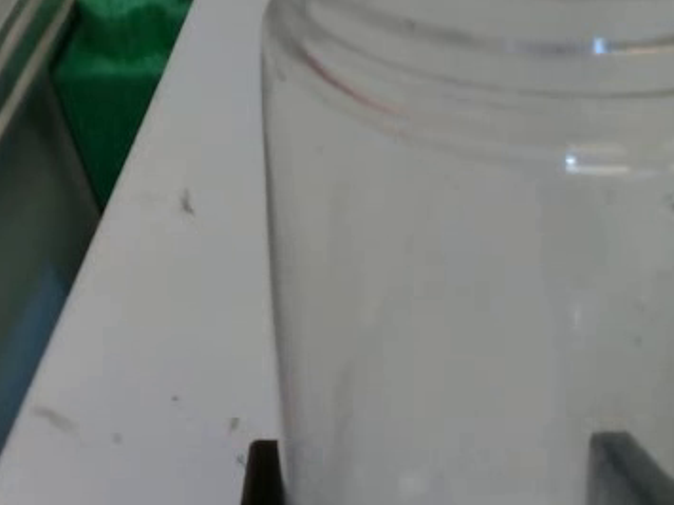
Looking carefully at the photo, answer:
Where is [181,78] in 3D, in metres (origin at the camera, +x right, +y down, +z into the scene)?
(-0.084, -0.094, 0.617)

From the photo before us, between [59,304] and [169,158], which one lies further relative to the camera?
[59,304]

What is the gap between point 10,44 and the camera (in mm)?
726

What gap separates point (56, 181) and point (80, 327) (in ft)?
1.649

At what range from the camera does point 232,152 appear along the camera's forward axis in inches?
22.32

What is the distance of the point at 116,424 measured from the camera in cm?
45.3

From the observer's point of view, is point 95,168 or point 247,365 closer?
point 247,365

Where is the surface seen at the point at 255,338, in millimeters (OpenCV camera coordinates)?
(-34, 36, 477)

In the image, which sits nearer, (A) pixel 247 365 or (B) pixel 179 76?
(A) pixel 247 365

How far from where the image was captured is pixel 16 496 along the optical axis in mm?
435

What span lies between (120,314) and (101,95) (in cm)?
35.1

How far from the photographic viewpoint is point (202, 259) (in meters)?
0.515

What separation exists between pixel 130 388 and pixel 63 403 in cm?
2.8

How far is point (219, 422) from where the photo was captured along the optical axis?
17.64 inches

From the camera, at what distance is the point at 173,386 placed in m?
0.464

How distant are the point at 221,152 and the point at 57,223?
45.2cm

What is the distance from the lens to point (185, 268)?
51.3 cm
